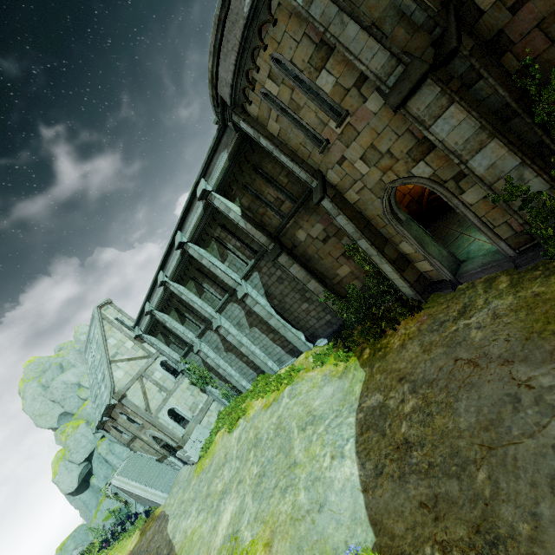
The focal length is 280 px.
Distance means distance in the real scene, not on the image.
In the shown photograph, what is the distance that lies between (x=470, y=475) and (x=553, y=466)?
4.32 feet

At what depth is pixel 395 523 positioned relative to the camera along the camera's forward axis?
5480 millimetres

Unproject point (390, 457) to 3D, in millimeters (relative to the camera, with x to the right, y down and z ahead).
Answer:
(2724, 4331, 6680)

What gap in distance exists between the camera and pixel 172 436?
64.7 ft

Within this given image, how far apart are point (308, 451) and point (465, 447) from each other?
498 cm

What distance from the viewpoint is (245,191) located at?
42.2ft

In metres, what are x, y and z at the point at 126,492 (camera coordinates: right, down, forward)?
(-12.22, 17.33, 22.41)

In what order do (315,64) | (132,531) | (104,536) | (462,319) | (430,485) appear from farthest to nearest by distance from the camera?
1. (104,536)
2. (132,531)
3. (462,319)
4. (315,64)
5. (430,485)

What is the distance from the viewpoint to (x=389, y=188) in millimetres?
8281

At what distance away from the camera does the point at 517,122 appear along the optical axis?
20.2ft

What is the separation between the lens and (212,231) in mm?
14828

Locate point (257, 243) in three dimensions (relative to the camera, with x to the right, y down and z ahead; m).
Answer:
(-1.04, -1.75, 14.21)

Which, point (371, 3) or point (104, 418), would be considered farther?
point (104, 418)

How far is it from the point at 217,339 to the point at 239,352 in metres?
1.87

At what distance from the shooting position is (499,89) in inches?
232

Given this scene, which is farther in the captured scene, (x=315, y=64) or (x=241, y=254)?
(x=241, y=254)

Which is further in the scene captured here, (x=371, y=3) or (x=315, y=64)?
(x=315, y=64)

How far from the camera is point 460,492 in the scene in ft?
16.6

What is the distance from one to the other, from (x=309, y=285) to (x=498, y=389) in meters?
8.57

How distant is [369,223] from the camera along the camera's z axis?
388 inches

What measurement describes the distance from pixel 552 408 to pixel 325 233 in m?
9.15

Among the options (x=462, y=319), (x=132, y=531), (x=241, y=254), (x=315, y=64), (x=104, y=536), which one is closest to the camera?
(x=315, y=64)

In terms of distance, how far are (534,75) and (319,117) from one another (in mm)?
4717
